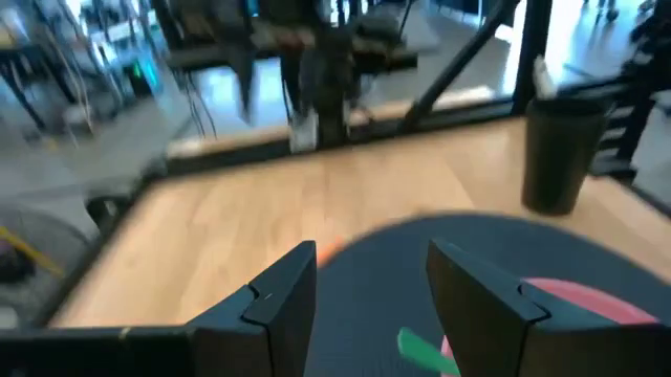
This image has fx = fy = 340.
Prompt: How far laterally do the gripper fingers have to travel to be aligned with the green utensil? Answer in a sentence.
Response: With respect to the gripper tips, the lateral displacement of the green utensil is 3.9 cm right.

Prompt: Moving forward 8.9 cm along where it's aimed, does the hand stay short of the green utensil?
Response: nope

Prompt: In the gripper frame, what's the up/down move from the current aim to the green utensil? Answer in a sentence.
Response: In the gripper frame, the vertical correction needed to align with the green utensil is 11.0 cm down.

